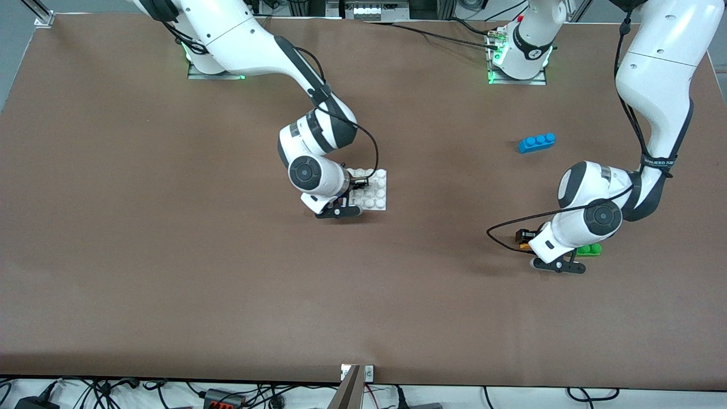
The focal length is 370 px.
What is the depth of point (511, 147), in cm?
117.2
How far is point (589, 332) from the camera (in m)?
0.997
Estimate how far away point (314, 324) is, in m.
1.007
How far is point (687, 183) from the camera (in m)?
1.137
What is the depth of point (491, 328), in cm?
100.4
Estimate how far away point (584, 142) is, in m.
1.183
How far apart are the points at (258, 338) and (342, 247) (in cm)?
33.0
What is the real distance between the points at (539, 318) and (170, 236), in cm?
107.0
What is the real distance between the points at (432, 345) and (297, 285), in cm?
40.2
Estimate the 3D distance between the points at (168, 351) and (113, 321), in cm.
18.2
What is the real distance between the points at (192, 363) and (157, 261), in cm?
30.5
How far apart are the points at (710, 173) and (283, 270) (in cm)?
134.0
